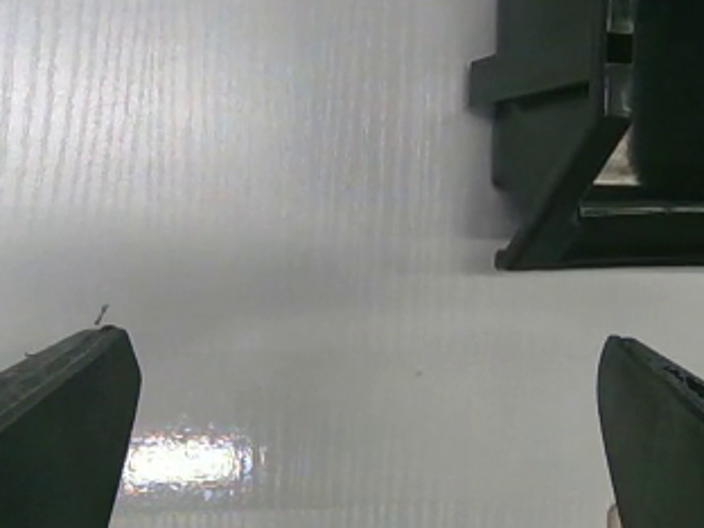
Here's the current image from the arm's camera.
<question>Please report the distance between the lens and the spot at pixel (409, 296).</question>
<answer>27.5 cm</answer>
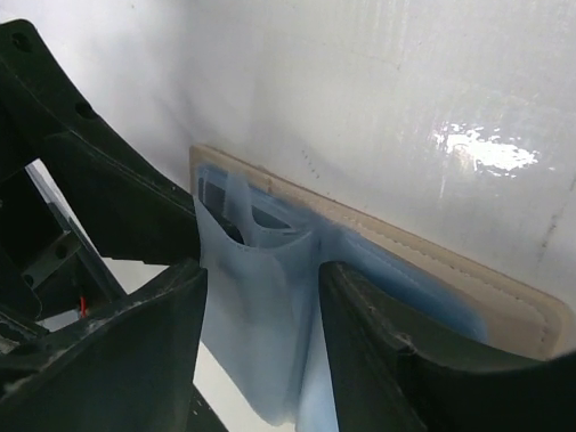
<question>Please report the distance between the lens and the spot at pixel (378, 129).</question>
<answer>12.9 cm</answer>
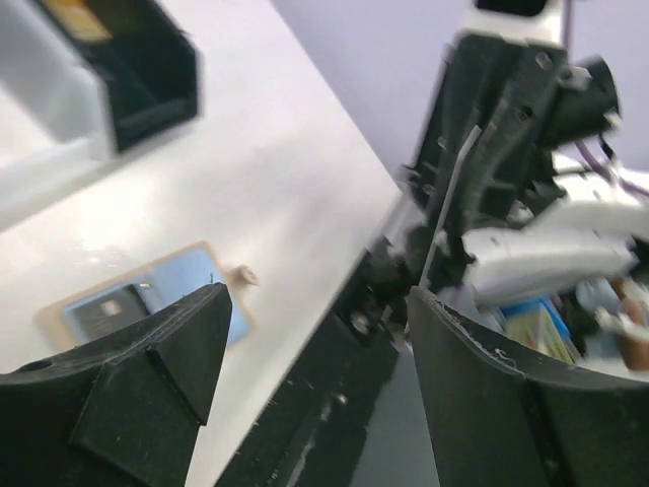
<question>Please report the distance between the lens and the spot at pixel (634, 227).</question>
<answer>40.7 cm</answer>
